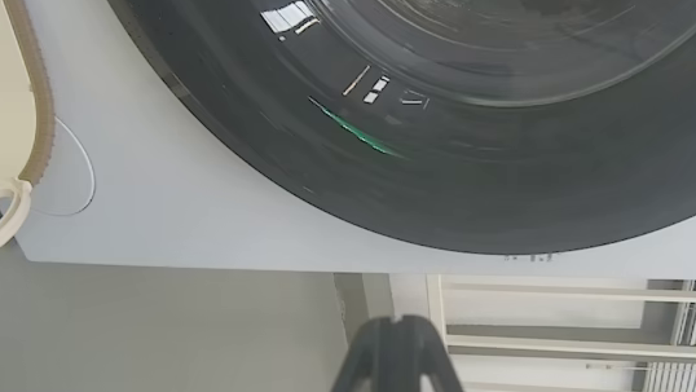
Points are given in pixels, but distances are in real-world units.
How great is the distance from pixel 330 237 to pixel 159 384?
0.45m

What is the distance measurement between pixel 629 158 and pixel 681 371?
4.792 feet

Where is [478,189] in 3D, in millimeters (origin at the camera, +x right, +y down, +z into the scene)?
(80, -3, 384)

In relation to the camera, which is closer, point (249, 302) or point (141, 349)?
point (141, 349)

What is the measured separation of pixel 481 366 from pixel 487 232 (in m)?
1.39

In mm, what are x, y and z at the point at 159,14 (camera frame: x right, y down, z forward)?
(-104, -100, 369)

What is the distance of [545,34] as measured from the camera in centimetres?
38.1

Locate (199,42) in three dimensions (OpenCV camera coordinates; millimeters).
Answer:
(-83, -87, 375)

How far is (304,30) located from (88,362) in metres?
0.47

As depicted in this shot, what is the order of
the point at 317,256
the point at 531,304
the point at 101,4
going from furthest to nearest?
the point at 531,304, the point at 317,256, the point at 101,4

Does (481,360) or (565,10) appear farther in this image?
(481,360)

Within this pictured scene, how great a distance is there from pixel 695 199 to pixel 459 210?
13.9 centimetres

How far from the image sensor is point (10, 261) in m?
0.58

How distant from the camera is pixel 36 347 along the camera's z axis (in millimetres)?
613

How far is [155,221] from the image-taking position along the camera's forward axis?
1.678ft

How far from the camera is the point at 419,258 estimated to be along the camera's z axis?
470mm

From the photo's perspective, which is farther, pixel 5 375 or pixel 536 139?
pixel 5 375

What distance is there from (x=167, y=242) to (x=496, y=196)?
274mm

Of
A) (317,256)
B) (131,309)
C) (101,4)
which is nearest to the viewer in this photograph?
(101,4)

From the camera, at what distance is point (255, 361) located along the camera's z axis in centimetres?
108.2

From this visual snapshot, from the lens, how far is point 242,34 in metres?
0.38

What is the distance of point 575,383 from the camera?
165.2cm

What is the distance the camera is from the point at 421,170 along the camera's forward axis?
0.39 m
